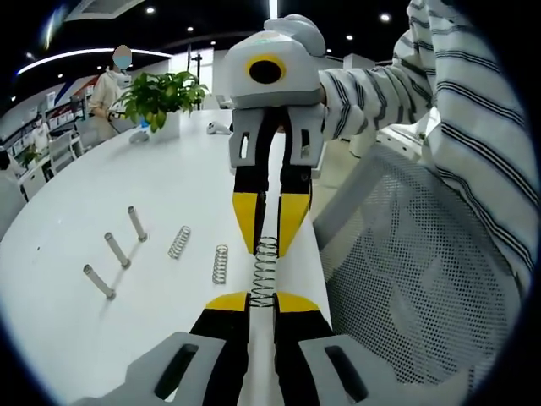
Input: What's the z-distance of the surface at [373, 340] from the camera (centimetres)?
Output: 13.1 centimetres.
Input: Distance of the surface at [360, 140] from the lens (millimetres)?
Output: 2986 millimetres.
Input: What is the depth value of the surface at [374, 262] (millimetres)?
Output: 188 millimetres.
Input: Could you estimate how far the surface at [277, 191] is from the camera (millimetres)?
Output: 366 millimetres.
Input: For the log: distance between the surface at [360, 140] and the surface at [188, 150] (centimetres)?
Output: 345.3 centimetres.
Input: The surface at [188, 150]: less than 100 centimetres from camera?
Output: Yes.
